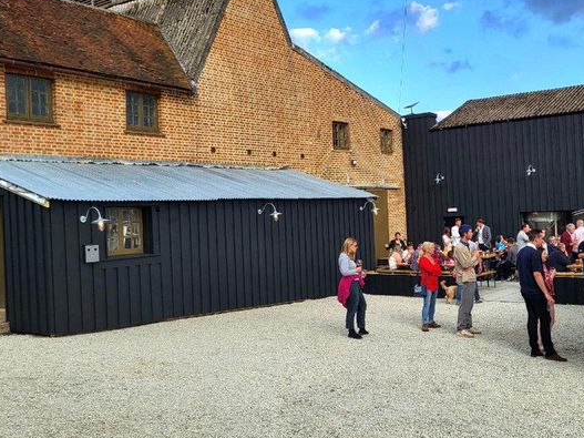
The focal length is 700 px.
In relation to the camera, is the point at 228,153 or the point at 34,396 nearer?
the point at 34,396

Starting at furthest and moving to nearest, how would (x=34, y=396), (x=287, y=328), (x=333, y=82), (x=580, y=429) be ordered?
(x=333, y=82), (x=287, y=328), (x=34, y=396), (x=580, y=429)

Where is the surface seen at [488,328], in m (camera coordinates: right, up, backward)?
(3.36, -1.88, -11.78)

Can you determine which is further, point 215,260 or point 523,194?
point 523,194

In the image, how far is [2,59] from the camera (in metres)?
14.5

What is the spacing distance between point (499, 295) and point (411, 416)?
9.95 m

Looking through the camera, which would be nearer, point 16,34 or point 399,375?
point 399,375

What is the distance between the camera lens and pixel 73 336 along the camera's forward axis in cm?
1253

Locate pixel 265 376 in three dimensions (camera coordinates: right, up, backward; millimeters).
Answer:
(-325, -1964, -8799)

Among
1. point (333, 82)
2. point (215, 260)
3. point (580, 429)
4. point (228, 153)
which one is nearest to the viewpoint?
point (580, 429)

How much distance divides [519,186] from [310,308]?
11619 millimetres

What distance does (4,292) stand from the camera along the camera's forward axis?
45.3 ft

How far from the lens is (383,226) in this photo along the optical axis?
25.2 metres

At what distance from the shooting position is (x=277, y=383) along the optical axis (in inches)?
331

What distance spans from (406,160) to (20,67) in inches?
611

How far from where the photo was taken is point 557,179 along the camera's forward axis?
23033mm

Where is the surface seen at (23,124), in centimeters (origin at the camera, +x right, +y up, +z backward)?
(-559, 198, -1508)

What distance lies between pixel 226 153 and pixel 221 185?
123 inches

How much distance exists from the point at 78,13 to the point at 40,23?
182 centimetres

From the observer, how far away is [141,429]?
22.2ft

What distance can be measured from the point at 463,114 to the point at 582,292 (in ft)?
47.1

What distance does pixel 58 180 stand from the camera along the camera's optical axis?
13688mm

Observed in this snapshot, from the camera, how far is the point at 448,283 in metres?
16.3
